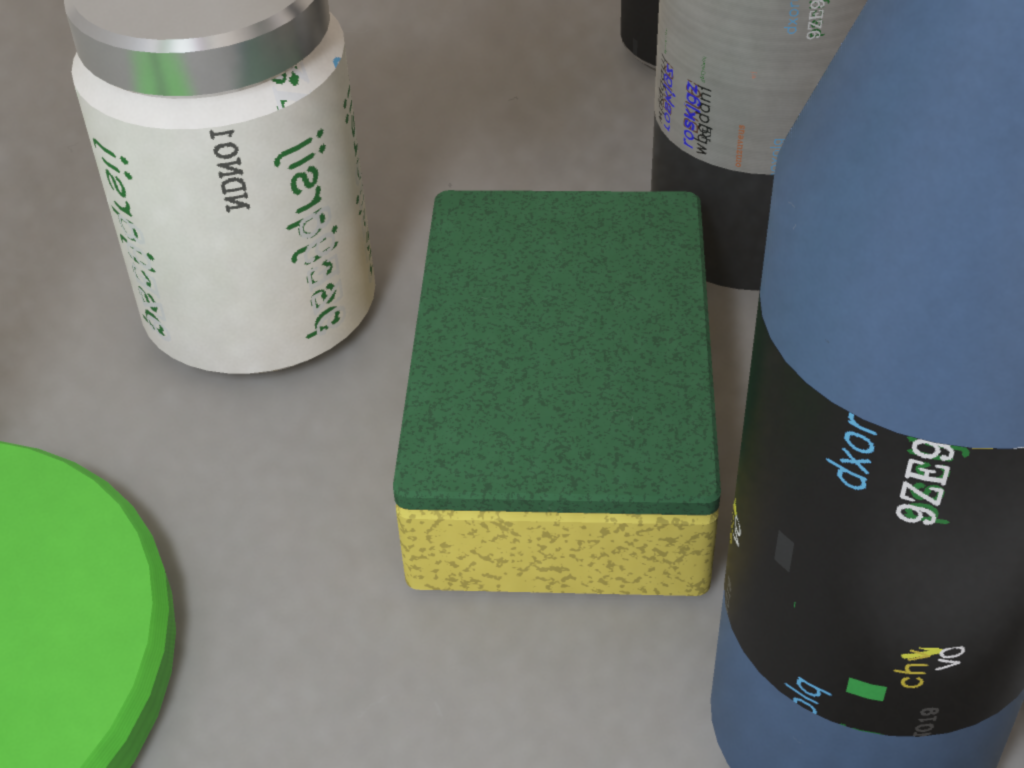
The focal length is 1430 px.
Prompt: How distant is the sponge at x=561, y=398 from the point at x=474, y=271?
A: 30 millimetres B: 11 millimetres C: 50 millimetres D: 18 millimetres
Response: C

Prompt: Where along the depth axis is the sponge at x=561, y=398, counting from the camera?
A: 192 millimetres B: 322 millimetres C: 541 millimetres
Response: B

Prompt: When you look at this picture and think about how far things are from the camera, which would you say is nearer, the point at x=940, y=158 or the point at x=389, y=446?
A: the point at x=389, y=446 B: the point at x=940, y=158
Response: B

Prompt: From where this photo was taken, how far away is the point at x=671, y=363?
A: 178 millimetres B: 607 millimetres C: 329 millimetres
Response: C

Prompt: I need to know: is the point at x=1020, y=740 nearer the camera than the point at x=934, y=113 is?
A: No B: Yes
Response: A

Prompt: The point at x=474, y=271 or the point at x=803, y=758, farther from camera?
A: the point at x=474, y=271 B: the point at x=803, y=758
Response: A

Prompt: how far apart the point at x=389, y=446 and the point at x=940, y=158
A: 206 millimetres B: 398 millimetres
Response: A

